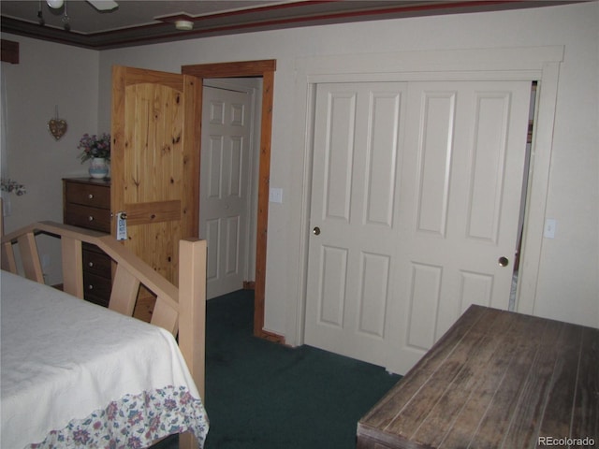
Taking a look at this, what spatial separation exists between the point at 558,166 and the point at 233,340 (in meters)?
2.46

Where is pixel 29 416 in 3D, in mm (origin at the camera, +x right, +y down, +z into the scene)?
(-760, 541, 1370)

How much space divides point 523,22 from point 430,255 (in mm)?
1405

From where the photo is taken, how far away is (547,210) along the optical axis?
263cm

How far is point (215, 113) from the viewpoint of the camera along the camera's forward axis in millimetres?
4320

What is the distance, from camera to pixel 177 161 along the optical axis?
3803 mm

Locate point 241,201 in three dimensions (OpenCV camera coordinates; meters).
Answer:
(-0.57, -0.23, 4.80)

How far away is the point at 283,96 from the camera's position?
3451mm

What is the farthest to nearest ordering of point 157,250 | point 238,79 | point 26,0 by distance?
1. point 238,79
2. point 157,250
3. point 26,0

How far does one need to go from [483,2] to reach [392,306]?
186cm

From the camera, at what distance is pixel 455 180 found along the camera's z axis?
293cm

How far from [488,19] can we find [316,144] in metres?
1.30

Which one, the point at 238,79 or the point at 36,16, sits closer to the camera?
the point at 36,16

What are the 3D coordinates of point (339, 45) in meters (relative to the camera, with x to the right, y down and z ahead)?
(0.26, -1.17, 3.18)

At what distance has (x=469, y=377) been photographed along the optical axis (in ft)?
5.05

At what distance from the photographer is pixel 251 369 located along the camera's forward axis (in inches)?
126

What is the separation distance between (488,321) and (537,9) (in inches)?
65.6

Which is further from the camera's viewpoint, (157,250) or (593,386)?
(157,250)

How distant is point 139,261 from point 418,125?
1857 mm

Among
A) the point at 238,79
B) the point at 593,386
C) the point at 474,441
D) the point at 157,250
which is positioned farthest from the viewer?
the point at 238,79

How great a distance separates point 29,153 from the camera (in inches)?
166

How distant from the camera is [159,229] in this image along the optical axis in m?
3.72

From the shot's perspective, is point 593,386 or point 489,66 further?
point 489,66
